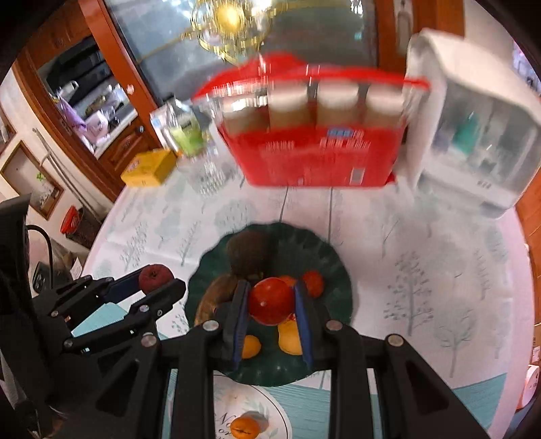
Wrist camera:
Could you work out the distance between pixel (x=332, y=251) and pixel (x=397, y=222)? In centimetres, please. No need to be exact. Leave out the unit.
14
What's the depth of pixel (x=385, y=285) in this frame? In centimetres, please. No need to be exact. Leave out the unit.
26
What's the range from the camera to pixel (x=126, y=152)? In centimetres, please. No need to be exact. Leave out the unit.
113
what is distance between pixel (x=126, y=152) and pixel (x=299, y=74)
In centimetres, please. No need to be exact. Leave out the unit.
147
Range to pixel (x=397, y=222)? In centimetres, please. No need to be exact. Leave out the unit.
31
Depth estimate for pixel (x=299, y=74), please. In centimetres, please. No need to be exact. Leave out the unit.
20
